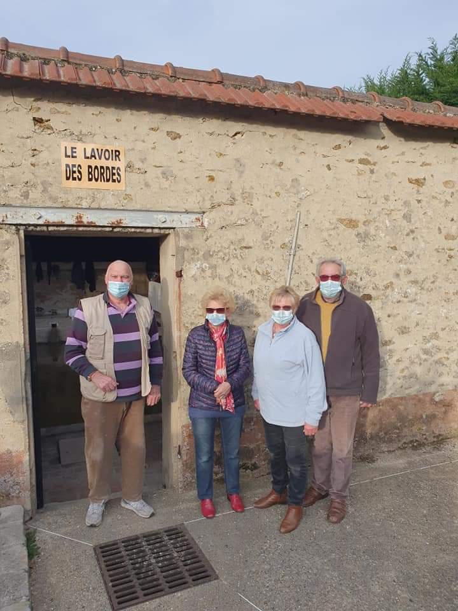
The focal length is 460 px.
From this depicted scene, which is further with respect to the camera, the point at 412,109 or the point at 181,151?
the point at 412,109

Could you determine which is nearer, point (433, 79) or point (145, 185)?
point (145, 185)

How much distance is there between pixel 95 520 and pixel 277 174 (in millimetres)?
3211

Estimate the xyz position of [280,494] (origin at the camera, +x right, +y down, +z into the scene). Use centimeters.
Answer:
(41, 151, 369)

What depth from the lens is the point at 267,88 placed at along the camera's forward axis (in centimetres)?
414

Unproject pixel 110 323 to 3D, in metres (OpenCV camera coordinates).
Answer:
(-0.86, 0.13, 3.35)

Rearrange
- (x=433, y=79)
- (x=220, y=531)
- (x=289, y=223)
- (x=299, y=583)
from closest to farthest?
(x=299, y=583) < (x=220, y=531) < (x=289, y=223) < (x=433, y=79)

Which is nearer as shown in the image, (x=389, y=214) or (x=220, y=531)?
(x=220, y=531)

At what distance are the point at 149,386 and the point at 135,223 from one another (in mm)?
1295

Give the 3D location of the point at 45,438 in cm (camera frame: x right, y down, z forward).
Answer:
(-265, 192, 663)

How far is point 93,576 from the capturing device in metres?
2.90

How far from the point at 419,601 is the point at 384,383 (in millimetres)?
2291

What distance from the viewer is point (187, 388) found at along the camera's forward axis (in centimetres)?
394

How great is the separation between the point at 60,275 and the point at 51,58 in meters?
7.14

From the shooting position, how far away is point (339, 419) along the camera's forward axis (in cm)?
354

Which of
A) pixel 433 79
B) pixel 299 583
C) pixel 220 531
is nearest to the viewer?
pixel 299 583

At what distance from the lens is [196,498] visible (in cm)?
390

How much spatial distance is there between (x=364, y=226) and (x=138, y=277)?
631 centimetres

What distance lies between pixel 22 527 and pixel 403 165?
180 inches

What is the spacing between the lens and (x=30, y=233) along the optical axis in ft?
11.4

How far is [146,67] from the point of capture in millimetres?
3732

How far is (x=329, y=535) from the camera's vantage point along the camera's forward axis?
10.9ft

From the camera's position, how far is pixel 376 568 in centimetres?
297
